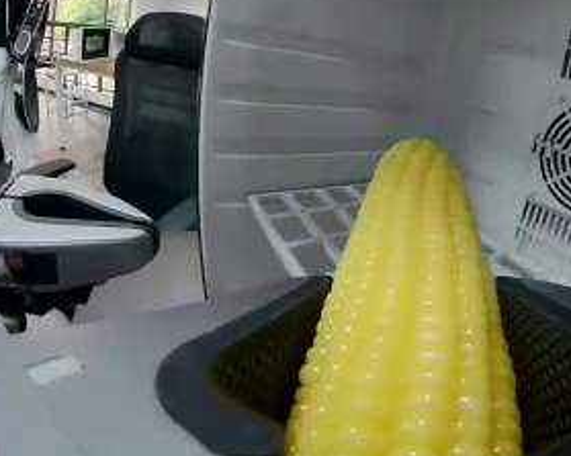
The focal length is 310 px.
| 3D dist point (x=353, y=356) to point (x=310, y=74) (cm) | 20 |
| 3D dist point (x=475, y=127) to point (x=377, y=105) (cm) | 9 |
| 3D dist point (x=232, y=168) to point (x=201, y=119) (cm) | 4 |
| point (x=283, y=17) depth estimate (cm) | 19 |
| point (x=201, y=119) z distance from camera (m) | 0.22 |
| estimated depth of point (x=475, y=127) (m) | 0.23 |
